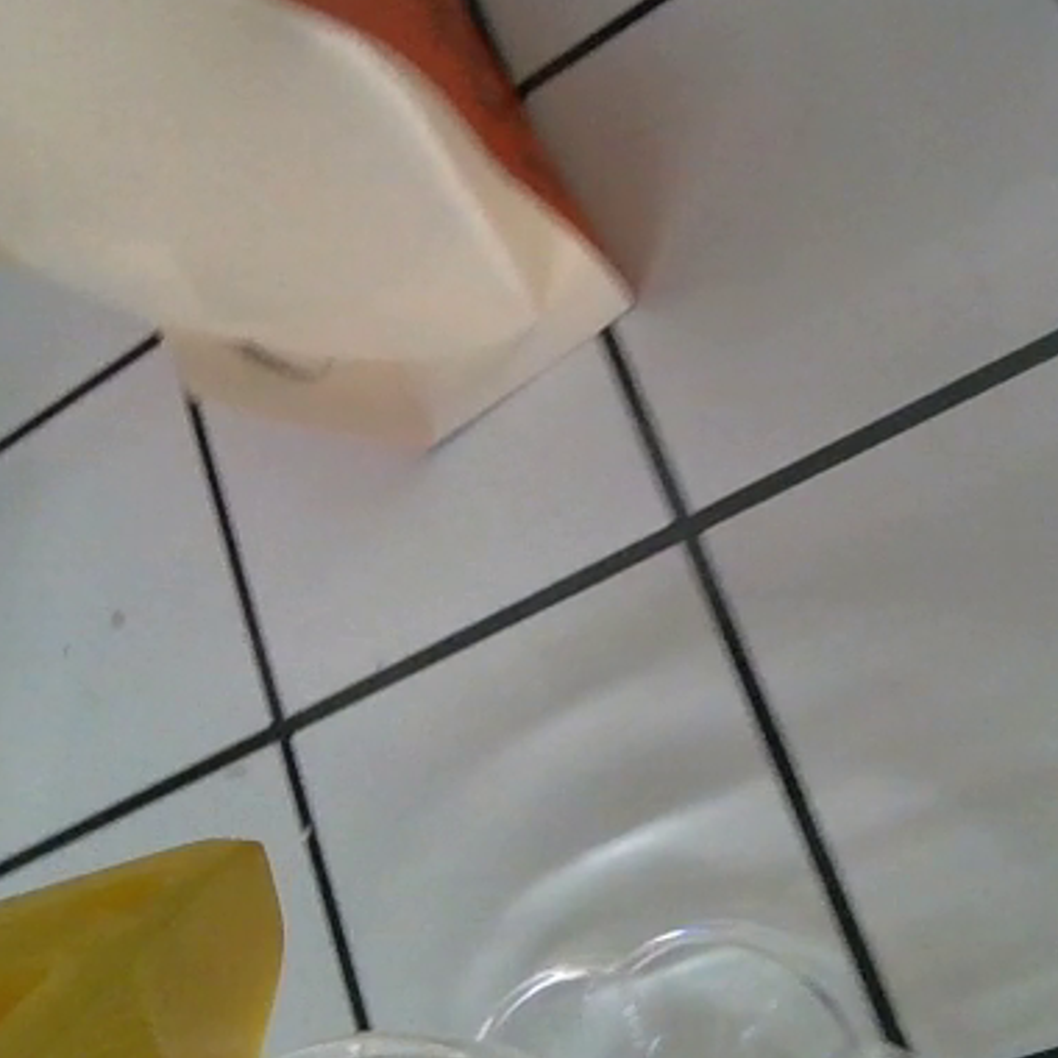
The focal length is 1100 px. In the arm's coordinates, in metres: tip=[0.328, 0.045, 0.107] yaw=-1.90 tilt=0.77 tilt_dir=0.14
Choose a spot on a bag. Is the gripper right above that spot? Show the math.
Bag: pixel (171, 112)
Where the gripper would land: (905, 804)
Offset right in the picture ≈ -0.079 m
Offset up in the picture ≈ 0.100 m
Picture right, in the arm's axes = (cos(yaw), sin(yaw)) = (cos(-1.90), sin(-1.90)) = (-0.323, -0.946)
Picture up, in the arm's axes = (-sin(yaw), cos(yaw)) = (0.946, -0.323)
Move = offset right × picture right + offset up × picture up = -0.079 × (-0.323, -0.946) + 0.100 × (0.946, -0.323) = (0.120, 0.042) m
Target = tip + move = (0.328, 0.045) + (0.120, 0.042) = (0.448, 0.087) m
Distance to move = √(0.120² + 0.042²) = 0.127 m
Lined up (within 0.02 m)? 0.127 ≥ 0.02, so no
